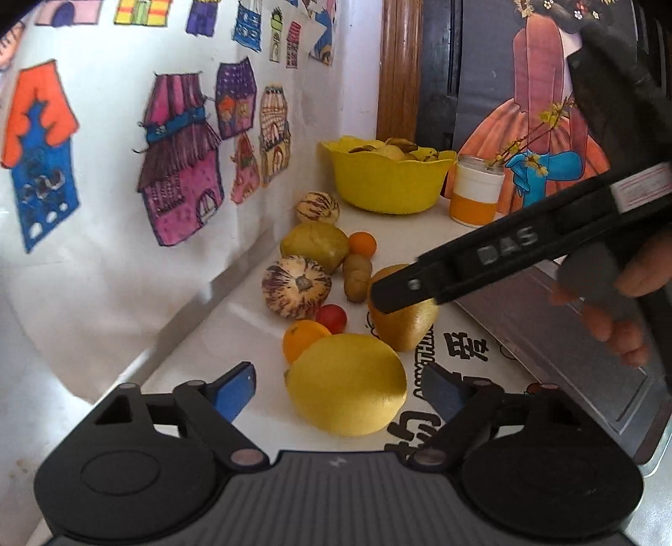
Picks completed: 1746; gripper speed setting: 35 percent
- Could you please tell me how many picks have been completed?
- 1746 picks
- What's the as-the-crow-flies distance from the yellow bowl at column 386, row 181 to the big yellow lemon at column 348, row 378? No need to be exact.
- 330mm.
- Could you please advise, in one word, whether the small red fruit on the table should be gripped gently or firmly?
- Gently
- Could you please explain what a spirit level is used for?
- A spirit level is used to check whether a surface is perfectly horizontal or vertical.
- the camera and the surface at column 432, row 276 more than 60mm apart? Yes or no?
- Yes.
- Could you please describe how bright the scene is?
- Fairly bright, with soft light
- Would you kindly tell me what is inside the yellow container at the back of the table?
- There are fruits, some of which look like bananas, in the yellow container.
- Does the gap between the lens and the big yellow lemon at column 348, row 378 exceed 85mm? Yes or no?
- Yes.
